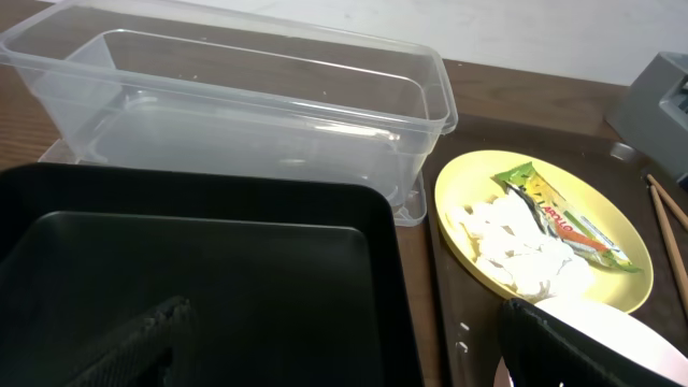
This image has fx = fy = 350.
Q1. What's the distance from my viewpoint to the spot at pixel (233, 141)?
Options: 26.0 cm | 43.1 cm | 9.4 cm | 15.7 cm
A1. 26.0 cm

Q2. The spot at pixel (309, 371) is it farther from camera than the spot at pixel (212, 224)?
Options: No | Yes
A2. No

Q3. If I'm looking through this camera, how far away is the spot at pixel (196, 242)?
Options: 40.6 cm | 25.1 cm
A3. 25.1 cm

Q4. what is distance of the spot at pixel (459, 264) to the camera
Options: 27.5 cm | 16.9 cm
A4. 27.5 cm

Q5. what depth is the spot at pixel (374, 337) at
Options: 22.1 cm | 11.7 cm | 42.0 cm
A5. 22.1 cm

